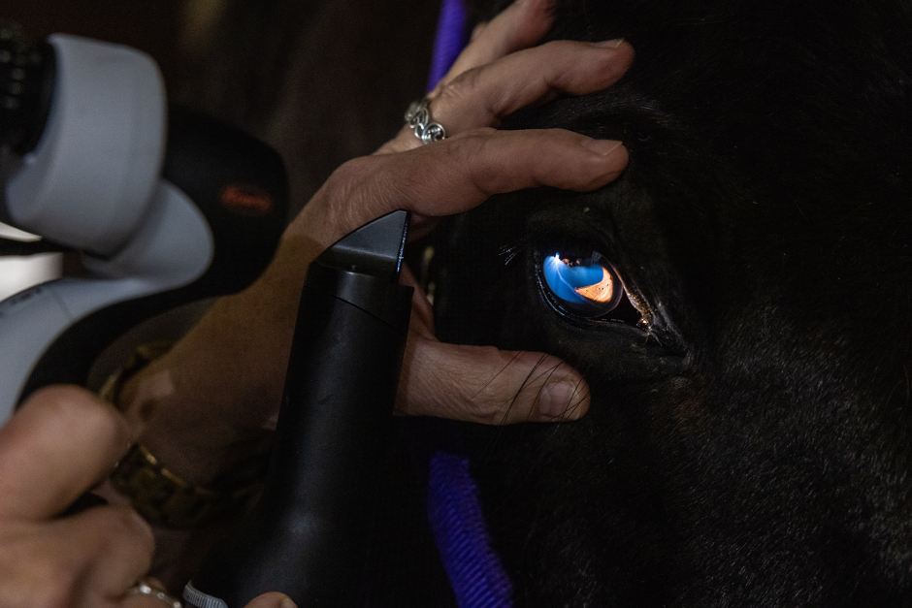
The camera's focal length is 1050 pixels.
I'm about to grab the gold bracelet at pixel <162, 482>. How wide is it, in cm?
6.0 cm
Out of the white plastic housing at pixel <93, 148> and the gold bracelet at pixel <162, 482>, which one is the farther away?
the gold bracelet
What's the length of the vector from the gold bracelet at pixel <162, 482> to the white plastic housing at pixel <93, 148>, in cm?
14.3 cm
